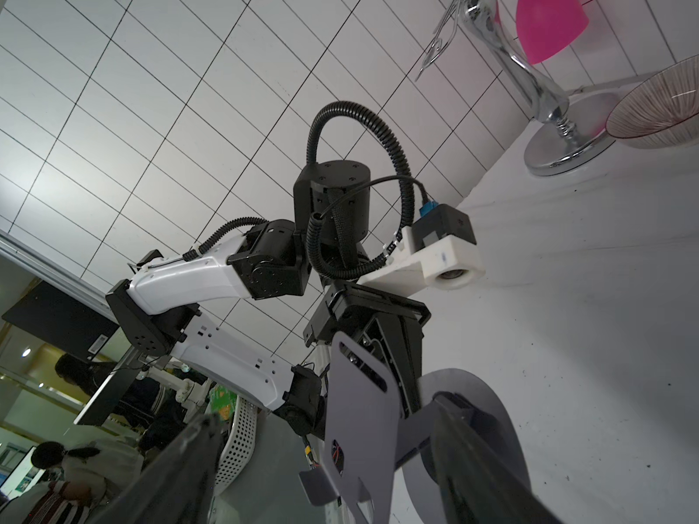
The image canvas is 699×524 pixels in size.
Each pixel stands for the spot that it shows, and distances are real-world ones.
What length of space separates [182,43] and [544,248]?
0.75 m

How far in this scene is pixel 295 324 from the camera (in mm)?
805

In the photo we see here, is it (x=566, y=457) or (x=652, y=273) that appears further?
(x=652, y=273)

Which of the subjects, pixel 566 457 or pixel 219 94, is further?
pixel 219 94

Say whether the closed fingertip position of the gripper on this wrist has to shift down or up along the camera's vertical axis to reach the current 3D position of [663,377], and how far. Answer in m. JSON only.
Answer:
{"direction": "down", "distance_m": 0.046}

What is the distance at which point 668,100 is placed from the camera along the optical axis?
41.3 centimetres

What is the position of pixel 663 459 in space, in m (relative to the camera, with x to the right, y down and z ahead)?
(0.253, 0.149, 0.262)

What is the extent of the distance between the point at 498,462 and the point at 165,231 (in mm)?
754

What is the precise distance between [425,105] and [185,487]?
0.78m

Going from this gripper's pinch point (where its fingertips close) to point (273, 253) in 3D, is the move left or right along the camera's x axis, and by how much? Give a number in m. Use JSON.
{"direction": "left", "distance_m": 0.071}

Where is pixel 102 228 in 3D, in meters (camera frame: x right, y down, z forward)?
(-0.567, -0.072, 0.623)

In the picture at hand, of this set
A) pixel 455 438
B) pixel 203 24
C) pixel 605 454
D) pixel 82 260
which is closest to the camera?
pixel 455 438

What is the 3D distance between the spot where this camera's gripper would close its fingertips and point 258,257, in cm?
22.5

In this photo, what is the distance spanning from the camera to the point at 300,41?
1.999 ft

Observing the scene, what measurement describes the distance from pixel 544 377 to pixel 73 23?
37.41 inches

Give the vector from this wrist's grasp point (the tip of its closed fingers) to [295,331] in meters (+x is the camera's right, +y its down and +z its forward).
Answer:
(-0.146, 0.131, 0.718)

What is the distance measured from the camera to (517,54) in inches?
18.94

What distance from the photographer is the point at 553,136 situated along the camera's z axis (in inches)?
22.40

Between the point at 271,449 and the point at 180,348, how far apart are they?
43.5 cm

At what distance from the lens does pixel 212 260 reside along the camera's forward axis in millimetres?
317

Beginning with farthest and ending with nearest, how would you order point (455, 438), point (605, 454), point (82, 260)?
point (82, 260)
point (605, 454)
point (455, 438)

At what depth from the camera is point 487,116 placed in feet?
2.44

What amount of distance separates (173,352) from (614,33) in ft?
2.75

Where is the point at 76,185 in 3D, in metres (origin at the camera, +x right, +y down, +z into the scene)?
(-0.598, -0.156, 0.588)

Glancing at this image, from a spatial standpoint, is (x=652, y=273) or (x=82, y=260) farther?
(x=82, y=260)

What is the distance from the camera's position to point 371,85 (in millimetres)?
665

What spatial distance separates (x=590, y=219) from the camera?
0.44m
